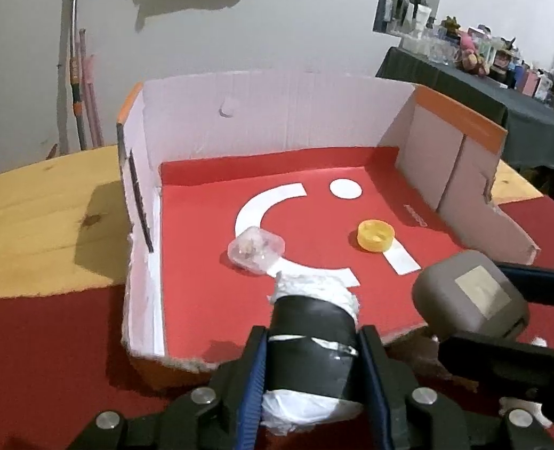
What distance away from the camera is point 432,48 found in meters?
1.245

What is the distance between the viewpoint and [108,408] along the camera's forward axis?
5.87 inches

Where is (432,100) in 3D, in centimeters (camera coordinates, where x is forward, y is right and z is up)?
(29.4, 15.6, 13.2)

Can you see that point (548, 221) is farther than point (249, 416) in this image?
Yes

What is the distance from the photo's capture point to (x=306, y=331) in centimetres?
10.1

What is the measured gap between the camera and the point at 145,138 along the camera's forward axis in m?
0.279

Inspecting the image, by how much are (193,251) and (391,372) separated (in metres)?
0.196

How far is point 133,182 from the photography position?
0.655 feet

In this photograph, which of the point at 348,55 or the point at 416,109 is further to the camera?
the point at 348,55

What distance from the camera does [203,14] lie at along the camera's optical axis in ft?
3.765

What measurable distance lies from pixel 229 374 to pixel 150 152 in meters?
0.254

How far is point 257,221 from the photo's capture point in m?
0.280

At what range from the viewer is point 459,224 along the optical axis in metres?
0.282

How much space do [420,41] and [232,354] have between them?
162.0cm

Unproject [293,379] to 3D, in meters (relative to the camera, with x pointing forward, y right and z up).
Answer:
(0.088, 0.004, -0.045)

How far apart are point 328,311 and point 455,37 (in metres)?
1.728

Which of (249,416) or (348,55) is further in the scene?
(348,55)

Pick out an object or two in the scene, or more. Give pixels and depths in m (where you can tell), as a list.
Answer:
- cardboard box (258, 122): 0.306 m
- wooden worktop (19, 213)
- small clear plastic container (256, 250)
- yellow cap (375, 235): 0.257 m
